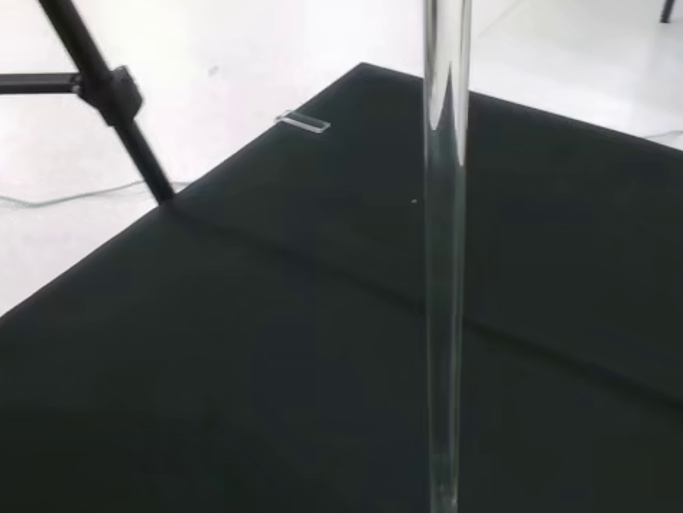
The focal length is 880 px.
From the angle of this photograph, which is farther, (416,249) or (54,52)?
(54,52)

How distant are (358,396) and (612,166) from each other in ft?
1.230

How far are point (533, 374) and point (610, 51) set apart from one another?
2733mm

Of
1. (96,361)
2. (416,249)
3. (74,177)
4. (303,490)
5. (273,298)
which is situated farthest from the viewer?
(74,177)

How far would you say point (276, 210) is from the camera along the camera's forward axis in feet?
2.268

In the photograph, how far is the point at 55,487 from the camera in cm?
46.1

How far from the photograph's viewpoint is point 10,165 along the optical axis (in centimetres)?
213.5

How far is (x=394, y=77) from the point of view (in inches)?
35.66

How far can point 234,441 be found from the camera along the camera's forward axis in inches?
19.45

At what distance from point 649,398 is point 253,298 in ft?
0.856

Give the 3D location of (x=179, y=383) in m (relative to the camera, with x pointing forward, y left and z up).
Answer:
(0.528, 0.098, -0.077)

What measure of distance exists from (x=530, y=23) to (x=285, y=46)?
938mm

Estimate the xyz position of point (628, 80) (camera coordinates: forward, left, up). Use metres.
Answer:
(2.878, -0.913, 0.560)

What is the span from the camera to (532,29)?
3178mm

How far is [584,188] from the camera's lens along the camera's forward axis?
74.8cm

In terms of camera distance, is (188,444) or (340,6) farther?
(340,6)

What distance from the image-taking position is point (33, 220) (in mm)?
1961

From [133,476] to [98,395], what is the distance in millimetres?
67

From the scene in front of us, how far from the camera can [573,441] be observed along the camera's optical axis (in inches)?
20.18

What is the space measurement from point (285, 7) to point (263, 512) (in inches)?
111.93

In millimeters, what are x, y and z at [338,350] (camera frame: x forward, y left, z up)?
(562, 2, -60)

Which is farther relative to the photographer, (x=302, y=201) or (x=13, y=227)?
(x=13, y=227)

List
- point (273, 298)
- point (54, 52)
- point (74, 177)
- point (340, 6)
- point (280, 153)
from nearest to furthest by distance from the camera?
point (273, 298) < point (280, 153) < point (74, 177) < point (54, 52) < point (340, 6)
